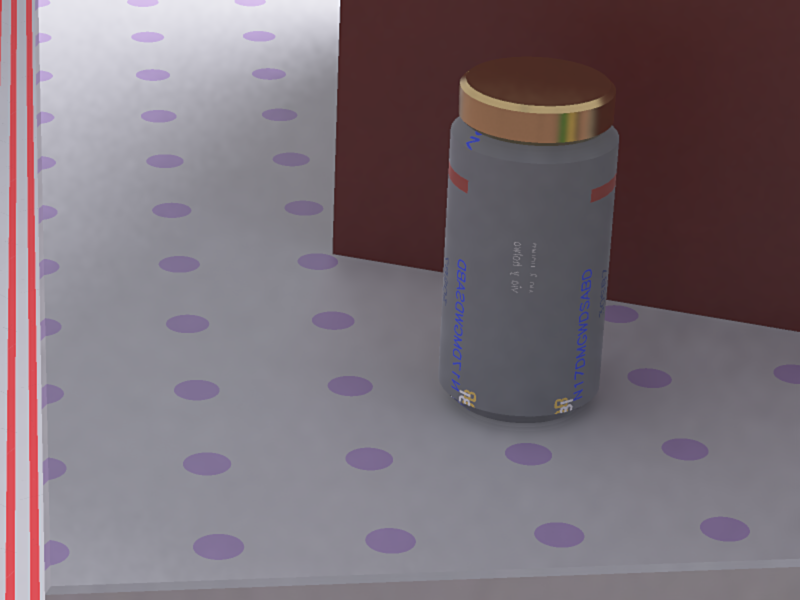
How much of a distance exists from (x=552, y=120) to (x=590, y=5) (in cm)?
12.3

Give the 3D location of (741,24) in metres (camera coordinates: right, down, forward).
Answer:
(0.133, -0.107, 0.983)

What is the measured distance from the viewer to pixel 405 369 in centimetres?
98.1

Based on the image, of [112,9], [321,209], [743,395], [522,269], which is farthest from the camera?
[112,9]

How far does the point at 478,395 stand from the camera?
93.8 cm

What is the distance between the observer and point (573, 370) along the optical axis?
0.935m

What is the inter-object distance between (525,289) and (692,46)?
0.142 meters

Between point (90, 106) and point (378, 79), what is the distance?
9.29 inches

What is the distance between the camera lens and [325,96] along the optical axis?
1.255m

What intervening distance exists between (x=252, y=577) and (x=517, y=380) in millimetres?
145

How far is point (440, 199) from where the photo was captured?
1053 millimetres

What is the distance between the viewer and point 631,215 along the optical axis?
1.029 m

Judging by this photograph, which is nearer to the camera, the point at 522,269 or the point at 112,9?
the point at 522,269

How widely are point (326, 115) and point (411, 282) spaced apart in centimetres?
19.8

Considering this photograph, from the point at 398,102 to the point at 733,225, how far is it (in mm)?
146

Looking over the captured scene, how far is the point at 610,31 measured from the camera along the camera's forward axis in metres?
1.001

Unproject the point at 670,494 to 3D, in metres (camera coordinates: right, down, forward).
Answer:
(0.096, 0.069, 0.898)

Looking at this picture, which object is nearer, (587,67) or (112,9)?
(587,67)

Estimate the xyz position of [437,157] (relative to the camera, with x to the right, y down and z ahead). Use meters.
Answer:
(0.015, -0.059, 1.046)

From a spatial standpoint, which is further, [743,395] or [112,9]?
[112,9]

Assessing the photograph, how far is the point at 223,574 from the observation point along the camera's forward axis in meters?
0.837

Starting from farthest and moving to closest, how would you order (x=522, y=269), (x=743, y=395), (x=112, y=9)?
1. (x=112, y=9)
2. (x=743, y=395)
3. (x=522, y=269)

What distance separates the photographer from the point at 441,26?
1022mm
